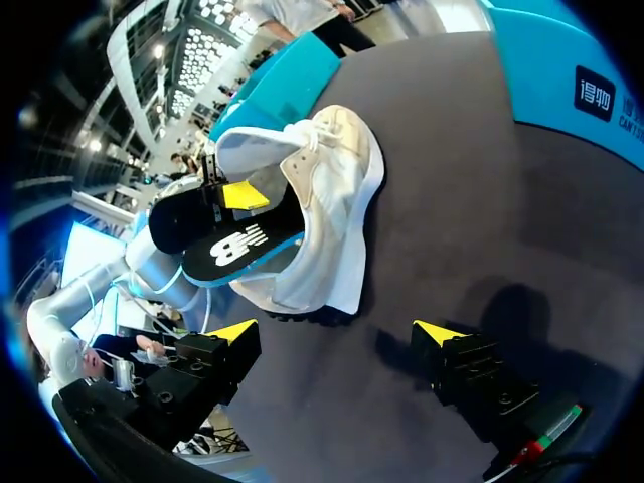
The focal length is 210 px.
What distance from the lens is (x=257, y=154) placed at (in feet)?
0.60

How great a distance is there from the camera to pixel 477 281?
14.9 cm

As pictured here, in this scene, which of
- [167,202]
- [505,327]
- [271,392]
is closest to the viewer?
[505,327]

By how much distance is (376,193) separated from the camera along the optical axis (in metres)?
0.24

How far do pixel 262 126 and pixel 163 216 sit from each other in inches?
12.69

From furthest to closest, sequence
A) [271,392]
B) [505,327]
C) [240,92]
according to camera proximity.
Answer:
[240,92] → [271,392] → [505,327]

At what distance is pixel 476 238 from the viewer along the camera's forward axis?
6.25 inches

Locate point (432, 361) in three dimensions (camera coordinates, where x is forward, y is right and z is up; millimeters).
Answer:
(81, 45, -53)

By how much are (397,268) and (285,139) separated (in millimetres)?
158

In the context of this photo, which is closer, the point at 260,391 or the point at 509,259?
the point at 509,259

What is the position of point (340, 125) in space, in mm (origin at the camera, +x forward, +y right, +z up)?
(220, 5, 144)

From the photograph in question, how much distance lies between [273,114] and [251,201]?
1.004 feet

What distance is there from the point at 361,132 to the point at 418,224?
126 mm

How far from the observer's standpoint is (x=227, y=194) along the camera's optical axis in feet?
0.55

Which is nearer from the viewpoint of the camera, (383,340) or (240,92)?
(383,340)

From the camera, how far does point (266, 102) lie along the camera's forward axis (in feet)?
1.09

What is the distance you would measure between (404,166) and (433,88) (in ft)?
0.52

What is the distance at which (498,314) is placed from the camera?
0.13 meters

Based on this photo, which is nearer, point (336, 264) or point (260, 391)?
point (336, 264)

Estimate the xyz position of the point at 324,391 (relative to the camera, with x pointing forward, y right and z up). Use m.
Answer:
(0.206, -0.014, -0.169)

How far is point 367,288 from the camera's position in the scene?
0.21 m

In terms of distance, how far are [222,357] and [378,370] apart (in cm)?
15.9

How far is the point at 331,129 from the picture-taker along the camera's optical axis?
209 mm
